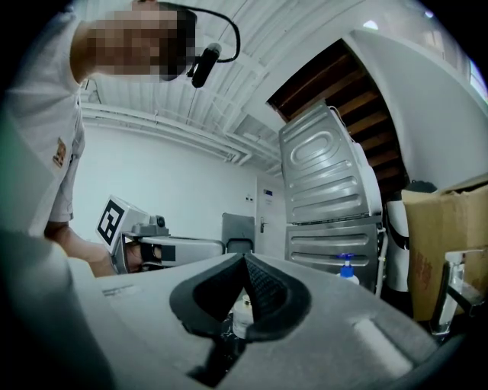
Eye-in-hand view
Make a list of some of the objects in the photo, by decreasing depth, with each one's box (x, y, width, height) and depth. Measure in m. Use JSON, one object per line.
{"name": "gray chair", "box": [221, 213, 34, 40], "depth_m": 1.880}
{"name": "silver metal cabinet", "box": [279, 101, 102, 191], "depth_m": 0.498}

